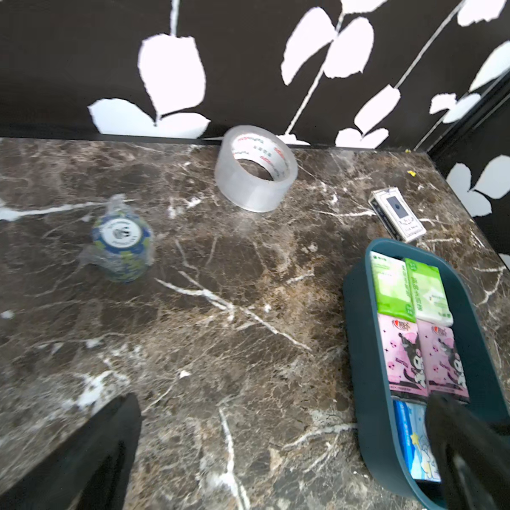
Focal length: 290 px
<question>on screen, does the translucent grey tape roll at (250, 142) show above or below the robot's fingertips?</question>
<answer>above</answer>
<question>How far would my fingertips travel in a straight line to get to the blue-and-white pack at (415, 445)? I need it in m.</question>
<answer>0.21</answer>
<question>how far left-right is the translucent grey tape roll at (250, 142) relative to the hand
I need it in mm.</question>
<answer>49 to the left</answer>
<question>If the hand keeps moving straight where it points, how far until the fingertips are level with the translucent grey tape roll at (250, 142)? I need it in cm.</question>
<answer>34</answer>
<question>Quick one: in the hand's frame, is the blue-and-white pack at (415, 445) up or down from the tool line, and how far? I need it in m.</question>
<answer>0.16 down</answer>
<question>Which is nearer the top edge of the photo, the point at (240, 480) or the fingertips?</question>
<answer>the fingertips</answer>
